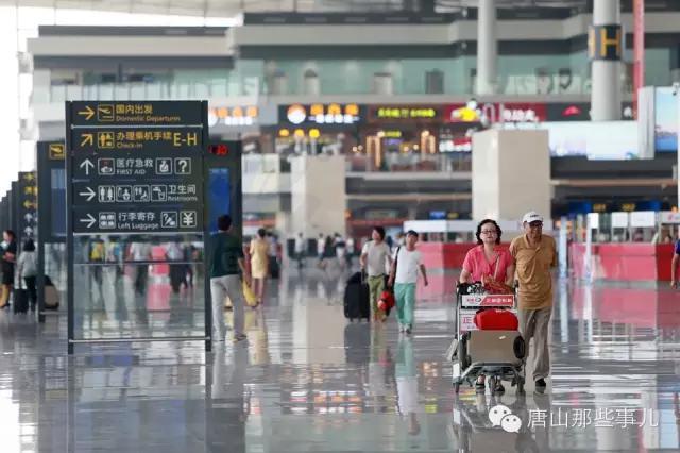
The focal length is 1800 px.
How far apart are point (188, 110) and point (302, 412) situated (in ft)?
25.1

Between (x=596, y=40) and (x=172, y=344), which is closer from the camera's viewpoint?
(x=172, y=344)

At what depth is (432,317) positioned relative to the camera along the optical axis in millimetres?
30438

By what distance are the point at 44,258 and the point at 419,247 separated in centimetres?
3461

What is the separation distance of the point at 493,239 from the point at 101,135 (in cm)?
673

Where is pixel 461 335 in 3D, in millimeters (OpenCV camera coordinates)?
(1049, 940, 15570)

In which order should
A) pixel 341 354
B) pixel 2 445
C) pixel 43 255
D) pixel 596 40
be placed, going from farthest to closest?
pixel 596 40
pixel 43 255
pixel 341 354
pixel 2 445

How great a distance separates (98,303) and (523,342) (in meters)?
17.9

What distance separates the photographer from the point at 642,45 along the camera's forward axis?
258ft

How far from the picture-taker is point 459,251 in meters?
62.3

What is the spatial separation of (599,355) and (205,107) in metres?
5.46

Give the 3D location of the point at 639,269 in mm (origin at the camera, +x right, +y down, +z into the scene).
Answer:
(7612, 1095, 45938)

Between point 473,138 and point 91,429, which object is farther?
point 473,138

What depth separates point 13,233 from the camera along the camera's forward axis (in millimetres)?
36094

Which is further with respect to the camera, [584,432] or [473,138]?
[473,138]

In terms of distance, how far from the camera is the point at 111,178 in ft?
70.4

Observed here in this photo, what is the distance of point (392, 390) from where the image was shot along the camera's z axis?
53.7 feet

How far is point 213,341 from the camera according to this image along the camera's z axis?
2394cm

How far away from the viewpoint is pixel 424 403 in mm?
15148

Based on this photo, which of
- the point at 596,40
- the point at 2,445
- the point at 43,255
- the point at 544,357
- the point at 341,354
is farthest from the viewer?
the point at 596,40

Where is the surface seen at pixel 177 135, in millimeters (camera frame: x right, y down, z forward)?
(-1933, -1084, 21531)

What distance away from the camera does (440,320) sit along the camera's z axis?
96.1 feet

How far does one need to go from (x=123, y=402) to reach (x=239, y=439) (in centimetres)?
310
